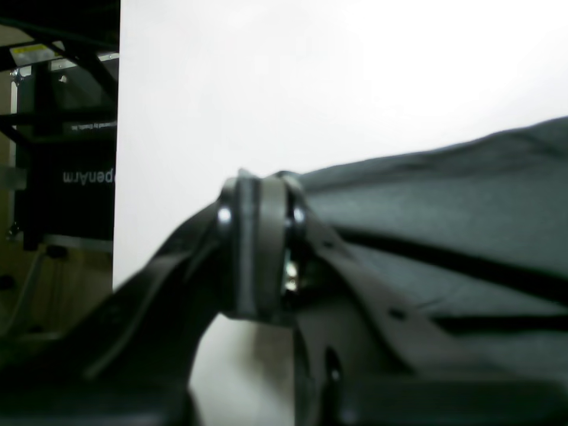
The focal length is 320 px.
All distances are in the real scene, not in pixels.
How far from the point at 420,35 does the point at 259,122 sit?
0.341 ft

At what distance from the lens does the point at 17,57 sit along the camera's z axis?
0.368 meters

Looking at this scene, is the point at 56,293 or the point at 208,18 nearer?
the point at 208,18

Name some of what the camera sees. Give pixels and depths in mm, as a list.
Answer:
- black case [67,177]: 901 mm

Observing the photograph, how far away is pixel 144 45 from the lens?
0.825 ft

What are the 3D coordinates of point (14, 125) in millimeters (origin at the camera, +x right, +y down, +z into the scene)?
(-707, -230, 784)

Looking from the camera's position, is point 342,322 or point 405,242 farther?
point 405,242

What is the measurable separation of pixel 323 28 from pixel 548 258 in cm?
17.2

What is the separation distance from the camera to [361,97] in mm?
194

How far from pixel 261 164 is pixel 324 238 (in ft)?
0.440

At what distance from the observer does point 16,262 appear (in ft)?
4.898

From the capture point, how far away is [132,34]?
0.838 feet

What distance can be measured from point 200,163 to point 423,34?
15.8 centimetres

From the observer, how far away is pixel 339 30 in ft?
0.651

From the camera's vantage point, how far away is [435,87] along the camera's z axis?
182 mm

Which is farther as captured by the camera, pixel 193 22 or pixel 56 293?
pixel 56 293

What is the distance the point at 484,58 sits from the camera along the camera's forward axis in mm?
175

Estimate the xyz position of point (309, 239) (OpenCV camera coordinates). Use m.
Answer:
(0.007, 0.007, 0.088)
